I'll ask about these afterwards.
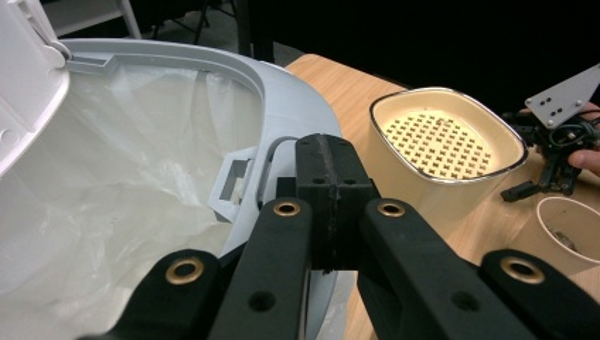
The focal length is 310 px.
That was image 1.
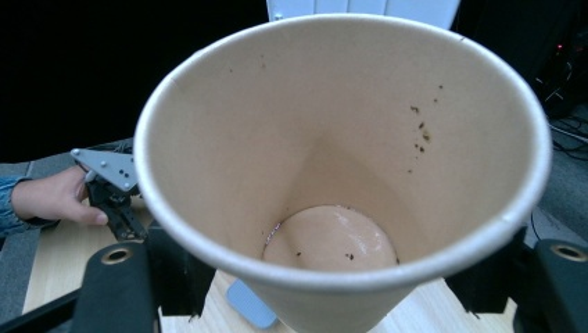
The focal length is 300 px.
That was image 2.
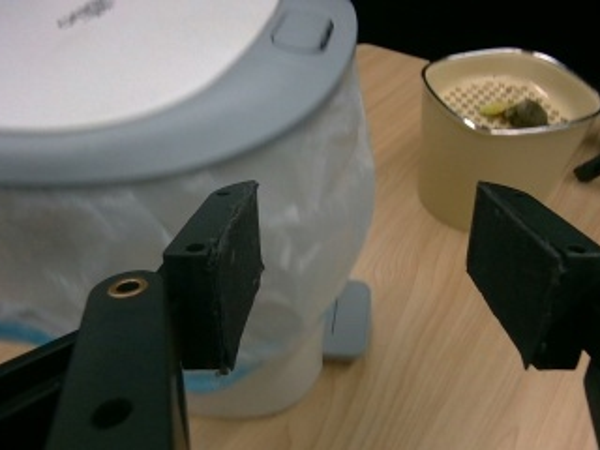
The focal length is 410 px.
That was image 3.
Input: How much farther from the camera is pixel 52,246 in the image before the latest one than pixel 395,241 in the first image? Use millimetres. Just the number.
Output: 371
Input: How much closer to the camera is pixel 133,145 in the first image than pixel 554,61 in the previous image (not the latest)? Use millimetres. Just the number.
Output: 1178
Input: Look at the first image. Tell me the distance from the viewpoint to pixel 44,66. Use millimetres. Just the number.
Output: 166
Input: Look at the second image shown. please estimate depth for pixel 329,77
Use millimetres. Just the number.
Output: 96
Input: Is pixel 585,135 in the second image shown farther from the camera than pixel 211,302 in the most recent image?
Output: yes
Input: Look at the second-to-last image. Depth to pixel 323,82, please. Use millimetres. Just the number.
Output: 97
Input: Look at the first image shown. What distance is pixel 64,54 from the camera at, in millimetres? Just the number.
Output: 172
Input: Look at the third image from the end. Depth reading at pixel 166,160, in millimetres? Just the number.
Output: 226
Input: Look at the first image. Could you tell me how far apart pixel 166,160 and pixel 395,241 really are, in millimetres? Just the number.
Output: 202
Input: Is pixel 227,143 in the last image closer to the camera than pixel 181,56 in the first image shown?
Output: yes
